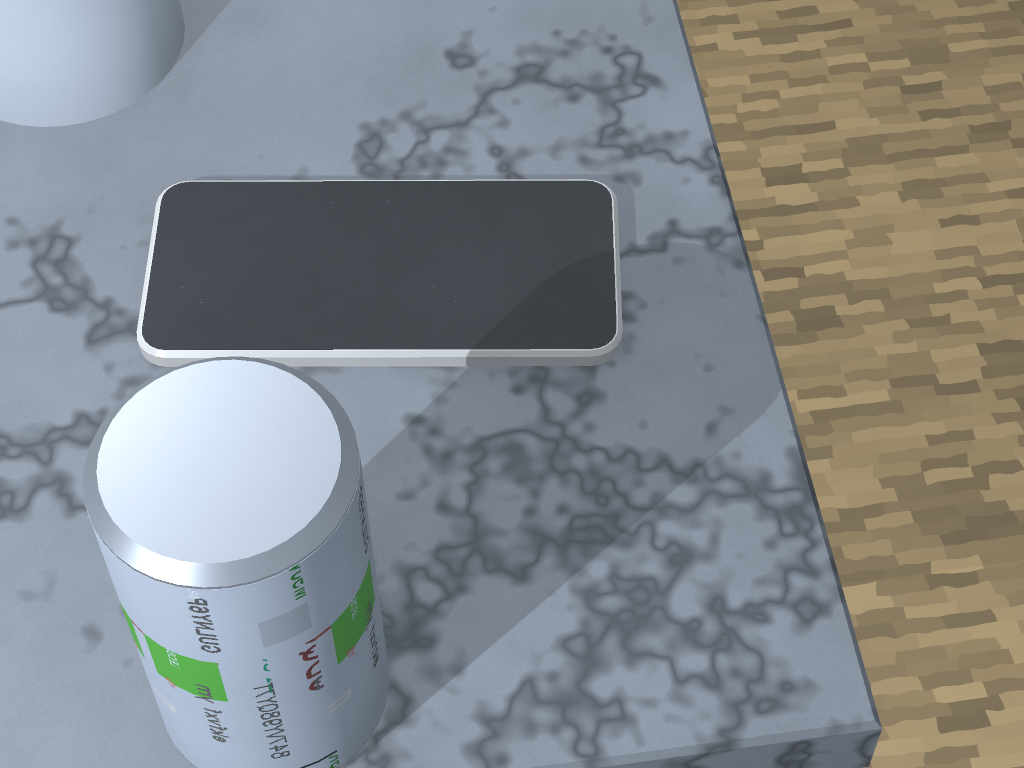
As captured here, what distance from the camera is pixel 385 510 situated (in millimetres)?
578

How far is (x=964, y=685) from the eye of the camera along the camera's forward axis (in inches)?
58.89

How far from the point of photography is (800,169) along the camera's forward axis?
182.2cm

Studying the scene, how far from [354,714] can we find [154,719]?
0.07m

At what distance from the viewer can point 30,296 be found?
628 mm

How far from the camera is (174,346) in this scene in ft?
1.99

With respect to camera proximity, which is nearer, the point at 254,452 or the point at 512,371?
the point at 254,452

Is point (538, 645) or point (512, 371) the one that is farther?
point (512, 371)

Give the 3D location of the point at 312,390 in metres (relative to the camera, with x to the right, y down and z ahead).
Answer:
(-0.049, 0.002, 0.454)

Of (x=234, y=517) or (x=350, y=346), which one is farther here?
(x=350, y=346)

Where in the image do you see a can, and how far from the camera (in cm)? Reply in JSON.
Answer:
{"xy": [244, 562], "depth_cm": 42.7}

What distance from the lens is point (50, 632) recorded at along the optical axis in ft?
1.82

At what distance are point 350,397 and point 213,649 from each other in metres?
0.16

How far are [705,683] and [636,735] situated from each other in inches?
1.04

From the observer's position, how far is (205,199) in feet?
2.11

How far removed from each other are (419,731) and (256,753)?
0.178 feet

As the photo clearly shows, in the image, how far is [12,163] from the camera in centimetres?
66.4

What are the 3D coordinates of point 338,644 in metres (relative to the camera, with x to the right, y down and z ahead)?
(-0.044, 0.066, 0.474)
